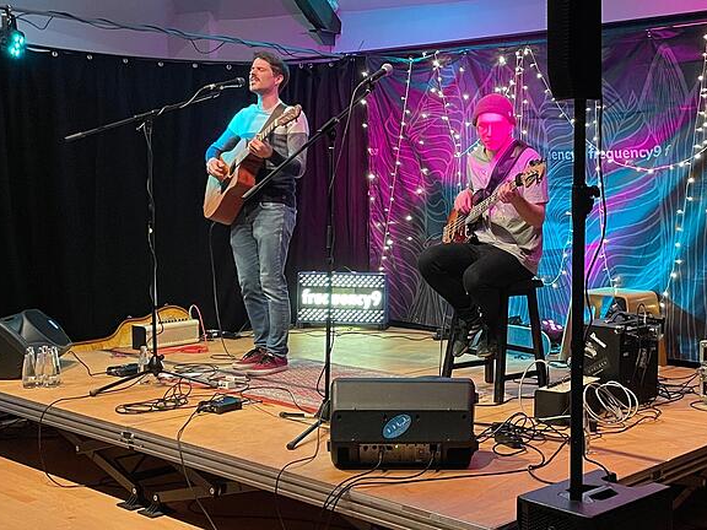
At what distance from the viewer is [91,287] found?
6499 millimetres

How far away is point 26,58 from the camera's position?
6.11 m

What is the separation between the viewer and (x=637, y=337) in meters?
3.94

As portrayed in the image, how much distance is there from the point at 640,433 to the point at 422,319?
331cm

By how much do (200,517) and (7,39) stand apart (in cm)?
317

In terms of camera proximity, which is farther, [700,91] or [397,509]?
[700,91]

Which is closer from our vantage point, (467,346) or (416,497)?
(416,497)

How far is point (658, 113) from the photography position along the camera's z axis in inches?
214

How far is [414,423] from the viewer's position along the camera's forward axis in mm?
2958

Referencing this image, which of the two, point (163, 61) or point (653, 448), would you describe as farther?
point (163, 61)

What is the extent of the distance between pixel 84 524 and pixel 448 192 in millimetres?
3808

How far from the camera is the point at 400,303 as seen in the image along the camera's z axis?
6.89 metres

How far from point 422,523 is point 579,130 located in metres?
1.15

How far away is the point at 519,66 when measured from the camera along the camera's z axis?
605 cm

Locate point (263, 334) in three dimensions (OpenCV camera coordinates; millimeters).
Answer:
(-464, 357, 4871)

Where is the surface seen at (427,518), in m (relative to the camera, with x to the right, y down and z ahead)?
(0.21, 0.70, 2.61)

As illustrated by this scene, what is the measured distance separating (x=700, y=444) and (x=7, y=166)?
456 centimetres

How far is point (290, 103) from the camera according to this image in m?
7.07

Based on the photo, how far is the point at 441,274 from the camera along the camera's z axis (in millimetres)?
4329

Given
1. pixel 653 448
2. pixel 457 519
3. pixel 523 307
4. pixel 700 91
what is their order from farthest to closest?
pixel 523 307, pixel 700 91, pixel 653 448, pixel 457 519

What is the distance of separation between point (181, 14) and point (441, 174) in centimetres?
256

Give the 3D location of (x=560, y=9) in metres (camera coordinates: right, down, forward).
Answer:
(0.51, -0.63, 2.32)

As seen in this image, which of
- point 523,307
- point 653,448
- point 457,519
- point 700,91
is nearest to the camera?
point 457,519
